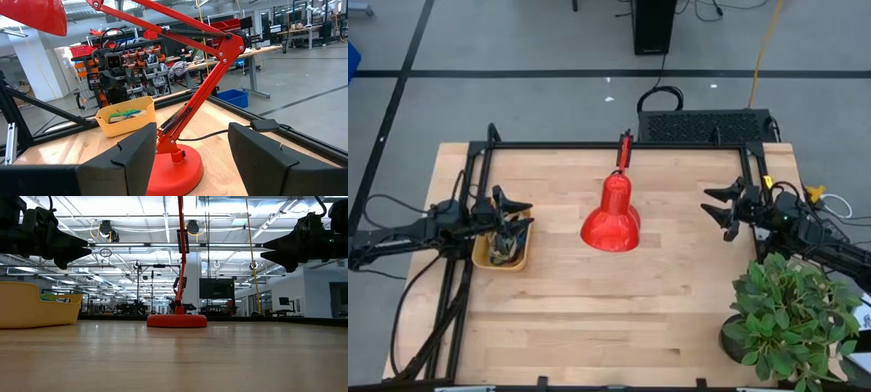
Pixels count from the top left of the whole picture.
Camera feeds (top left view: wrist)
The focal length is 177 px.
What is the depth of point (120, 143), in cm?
7.5
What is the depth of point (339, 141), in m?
1.512
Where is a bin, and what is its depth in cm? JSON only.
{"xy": [129, 126], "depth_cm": 58.6}
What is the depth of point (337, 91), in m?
2.451
